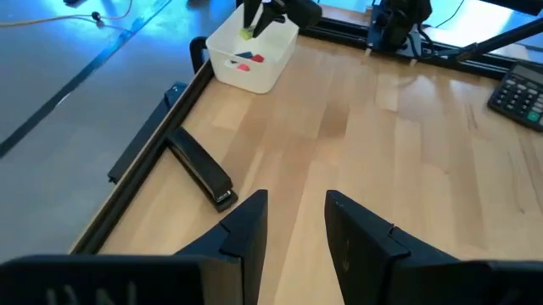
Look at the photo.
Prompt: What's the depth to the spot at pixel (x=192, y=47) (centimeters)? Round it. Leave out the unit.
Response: 60

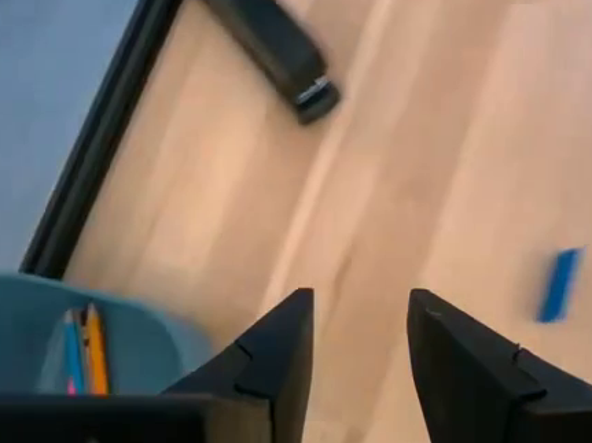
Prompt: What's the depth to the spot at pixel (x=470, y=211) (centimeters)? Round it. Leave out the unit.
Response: 29

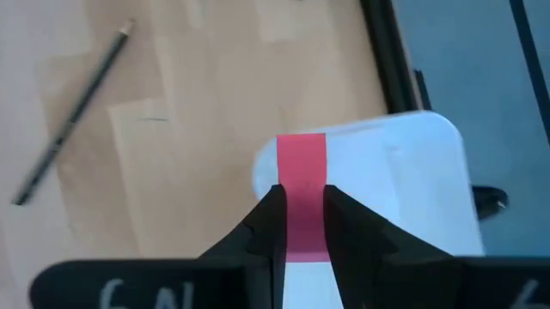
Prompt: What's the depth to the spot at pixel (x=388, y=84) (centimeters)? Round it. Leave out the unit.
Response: 26

